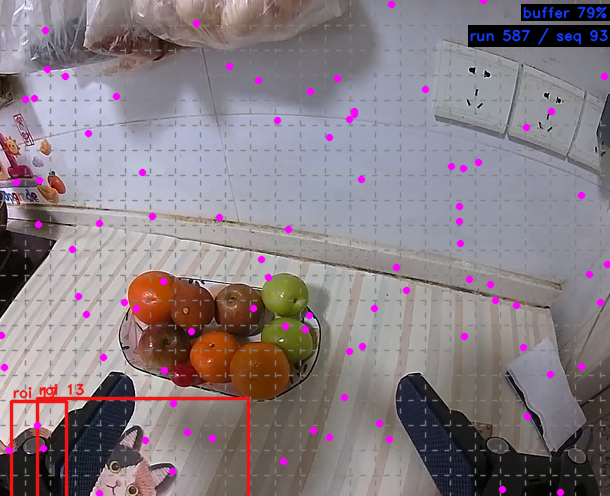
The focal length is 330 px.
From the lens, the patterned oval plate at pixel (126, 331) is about 38.2 centimetres away.
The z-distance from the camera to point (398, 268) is 46.8 centimetres.
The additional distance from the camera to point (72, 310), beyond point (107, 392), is 35.4 centimetres.
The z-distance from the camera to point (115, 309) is 43.7 centimetres.
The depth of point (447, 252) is 43.6 centimetres.
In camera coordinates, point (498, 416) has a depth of 31.4 centimetres.
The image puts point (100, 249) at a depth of 54.0 centimetres.
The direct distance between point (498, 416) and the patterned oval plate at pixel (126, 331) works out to 49.8 centimetres.
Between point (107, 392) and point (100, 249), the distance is 56.5 centimetres.
